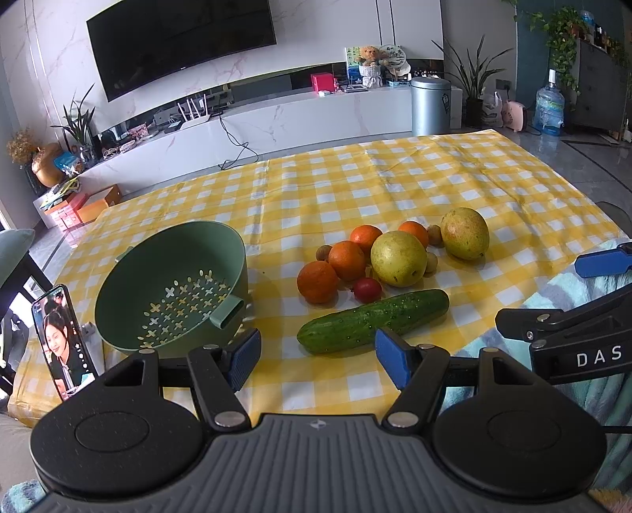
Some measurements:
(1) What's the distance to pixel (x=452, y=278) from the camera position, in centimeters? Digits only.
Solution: 33.8
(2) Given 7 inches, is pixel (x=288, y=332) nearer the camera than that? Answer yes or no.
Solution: No.
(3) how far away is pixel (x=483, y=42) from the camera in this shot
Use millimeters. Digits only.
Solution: 1514
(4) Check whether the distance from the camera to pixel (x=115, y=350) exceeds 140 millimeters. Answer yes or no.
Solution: Yes.
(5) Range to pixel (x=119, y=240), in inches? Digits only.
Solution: 20.7
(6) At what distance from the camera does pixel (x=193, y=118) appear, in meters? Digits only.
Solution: 1.695
